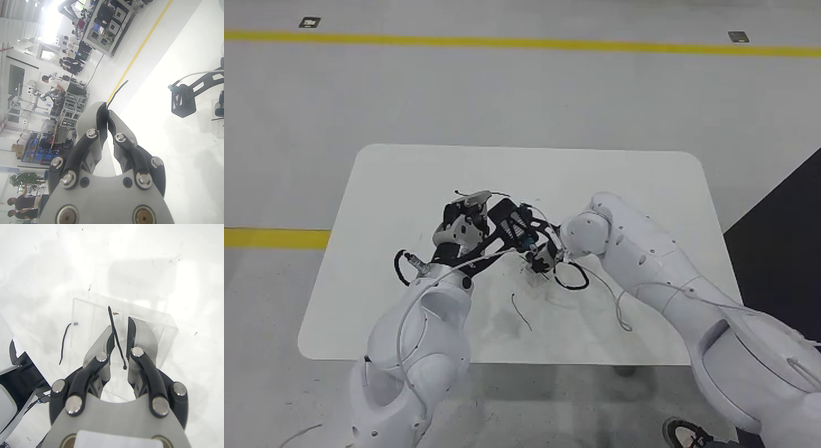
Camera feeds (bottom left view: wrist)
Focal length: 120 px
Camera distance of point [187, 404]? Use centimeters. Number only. 6.4
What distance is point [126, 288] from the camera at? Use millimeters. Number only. 126
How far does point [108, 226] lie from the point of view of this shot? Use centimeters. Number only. 10.9
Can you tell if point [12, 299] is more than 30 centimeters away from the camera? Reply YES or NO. NO.
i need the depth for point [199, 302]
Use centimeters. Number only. 10.8
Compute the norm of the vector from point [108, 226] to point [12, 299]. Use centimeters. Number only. 19.6
